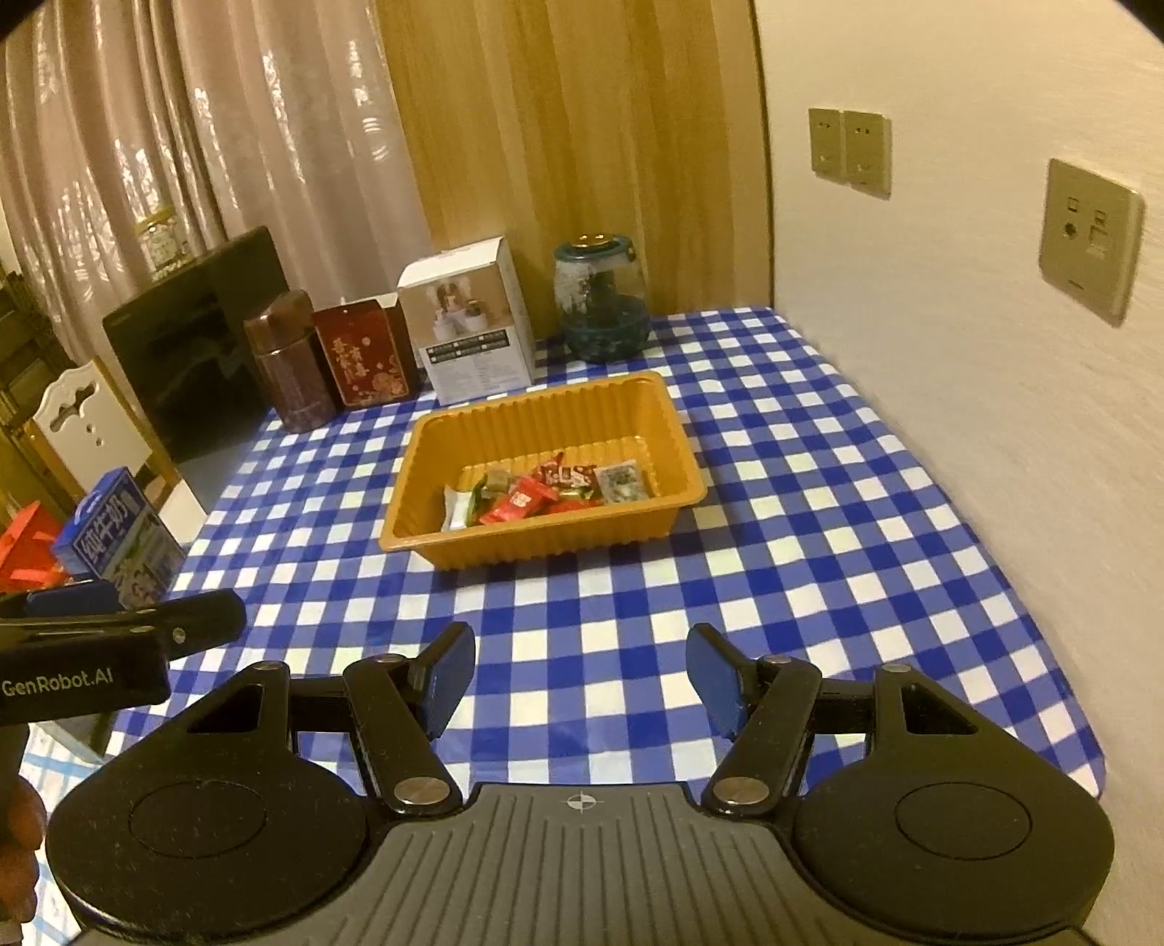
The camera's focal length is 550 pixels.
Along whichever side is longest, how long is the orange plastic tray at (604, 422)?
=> 27.3 centimeters
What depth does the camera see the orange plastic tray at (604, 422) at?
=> 58.7 centimeters
